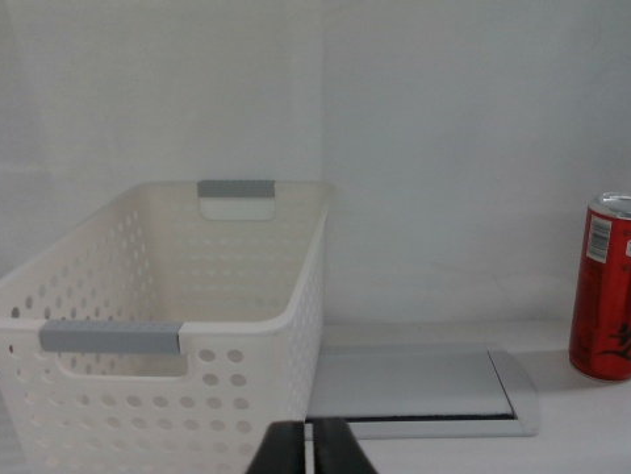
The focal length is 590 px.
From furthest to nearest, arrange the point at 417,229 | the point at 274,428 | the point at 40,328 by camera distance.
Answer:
the point at 417,229 > the point at 40,328 > the point at 274,428

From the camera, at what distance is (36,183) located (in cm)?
55.8

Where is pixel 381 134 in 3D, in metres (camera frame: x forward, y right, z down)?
(0.509, 0.057, -0.087)

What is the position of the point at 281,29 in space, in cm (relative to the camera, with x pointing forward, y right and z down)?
(47.7, -2.7, -16.5)

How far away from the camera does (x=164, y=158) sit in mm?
531

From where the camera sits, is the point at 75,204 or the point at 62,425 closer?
the point at 62,425

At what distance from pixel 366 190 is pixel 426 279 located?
0.11 metres

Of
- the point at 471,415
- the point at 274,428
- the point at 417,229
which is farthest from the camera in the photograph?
the point at 417,229

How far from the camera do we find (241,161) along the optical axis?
20.67 inches

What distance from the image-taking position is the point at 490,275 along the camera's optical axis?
1.838 feet

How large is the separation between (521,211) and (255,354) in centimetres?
32.1

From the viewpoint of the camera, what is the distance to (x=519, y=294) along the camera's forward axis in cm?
56.7

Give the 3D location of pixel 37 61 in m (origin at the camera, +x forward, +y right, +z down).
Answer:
(0.507, -0.233, -0.147)

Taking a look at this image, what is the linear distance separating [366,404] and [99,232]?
0.24 metres

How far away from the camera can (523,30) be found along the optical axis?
47.0 cm

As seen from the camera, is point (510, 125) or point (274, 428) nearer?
point (274, 428)

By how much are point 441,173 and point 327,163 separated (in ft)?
0.33

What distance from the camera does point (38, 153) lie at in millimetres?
545

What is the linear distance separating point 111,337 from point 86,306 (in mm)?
147

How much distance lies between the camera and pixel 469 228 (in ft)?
1.77

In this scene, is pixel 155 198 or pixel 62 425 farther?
pixel 155 198

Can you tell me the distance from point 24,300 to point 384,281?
0.32 meters

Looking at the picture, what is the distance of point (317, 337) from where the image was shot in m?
0.50
